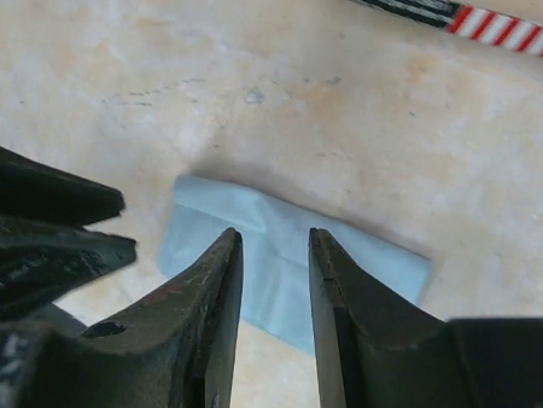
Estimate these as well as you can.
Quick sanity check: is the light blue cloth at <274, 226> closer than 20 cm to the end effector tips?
yes
